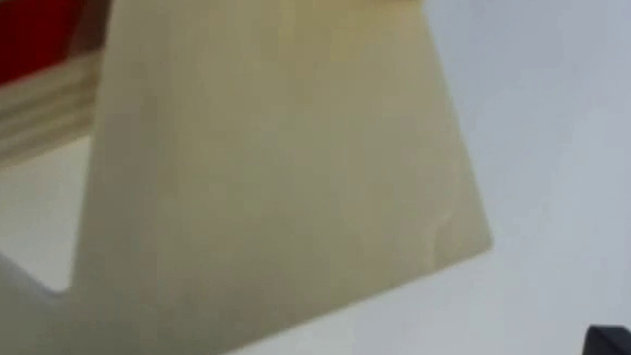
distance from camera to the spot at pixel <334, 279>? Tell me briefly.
Depth: 119 millimetres.
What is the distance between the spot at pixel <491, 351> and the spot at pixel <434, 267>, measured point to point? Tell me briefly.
I'd say 152 millimetres.
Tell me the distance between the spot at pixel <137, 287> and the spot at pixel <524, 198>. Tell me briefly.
Close to 175 millimetres.
